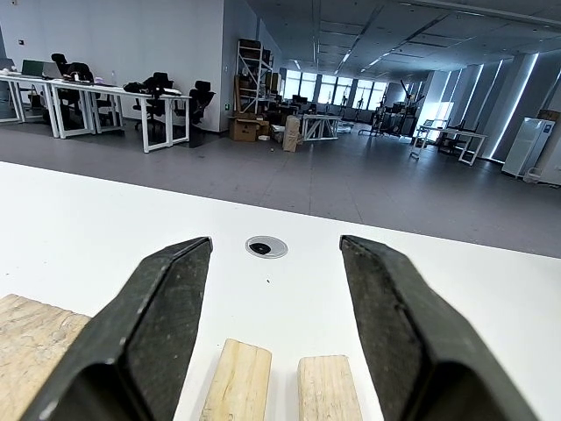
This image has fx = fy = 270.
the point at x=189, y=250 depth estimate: 3.2 inches
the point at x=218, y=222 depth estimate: 15.7 inches
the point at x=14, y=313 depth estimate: 7.2 inches
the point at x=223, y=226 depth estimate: 15.3 inches
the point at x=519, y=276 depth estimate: 14.5 inches
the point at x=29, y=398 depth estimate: 5.4 inches
